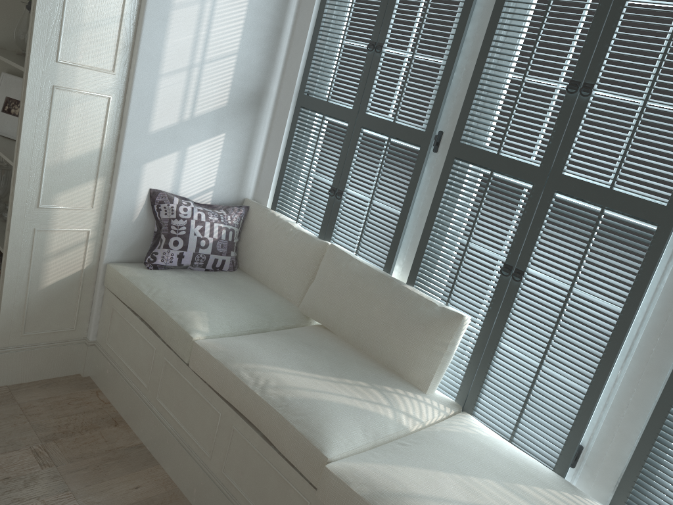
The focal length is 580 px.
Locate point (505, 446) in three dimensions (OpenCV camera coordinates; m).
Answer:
(0.59, 0.68, 2.04)

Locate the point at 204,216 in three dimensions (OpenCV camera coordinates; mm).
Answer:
(-646, -175, 2842)

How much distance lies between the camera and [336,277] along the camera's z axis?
102 inches

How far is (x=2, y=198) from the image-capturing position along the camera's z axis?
3130mm

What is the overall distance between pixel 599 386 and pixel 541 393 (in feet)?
0.68

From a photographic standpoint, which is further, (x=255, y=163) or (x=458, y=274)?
(x=255, y=163)

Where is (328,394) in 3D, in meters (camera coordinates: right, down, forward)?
(-0.03, 0.49, 2.03)

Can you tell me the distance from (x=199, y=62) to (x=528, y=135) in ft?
4.97

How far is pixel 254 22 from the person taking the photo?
9.18 feet

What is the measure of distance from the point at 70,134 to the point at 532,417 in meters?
2.15

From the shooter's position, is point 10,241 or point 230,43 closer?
point 10,241

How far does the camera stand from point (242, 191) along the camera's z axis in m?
3.13

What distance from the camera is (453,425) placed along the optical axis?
2.11m

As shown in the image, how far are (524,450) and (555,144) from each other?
1.10m

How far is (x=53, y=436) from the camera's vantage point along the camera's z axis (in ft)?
7.96

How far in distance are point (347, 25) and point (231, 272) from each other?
1.31m

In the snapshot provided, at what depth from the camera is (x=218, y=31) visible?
269 centimetres

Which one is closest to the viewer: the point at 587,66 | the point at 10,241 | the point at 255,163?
the point at 587,66

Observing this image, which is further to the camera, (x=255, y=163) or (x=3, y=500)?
(x=255, y=163)

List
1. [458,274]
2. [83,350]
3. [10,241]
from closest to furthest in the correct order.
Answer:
[458,274] < [10,241] < [83,350]

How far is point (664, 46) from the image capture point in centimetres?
178

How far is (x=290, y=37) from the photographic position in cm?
297

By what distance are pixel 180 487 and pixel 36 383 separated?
0.95 meters
